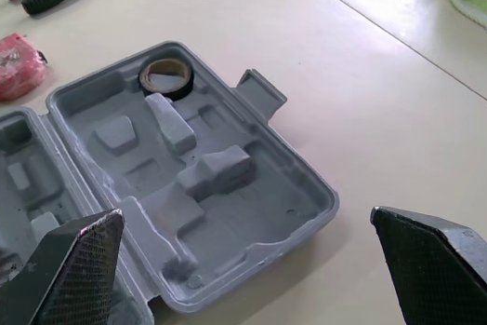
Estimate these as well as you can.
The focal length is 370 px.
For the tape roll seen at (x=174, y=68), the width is 43 mm.
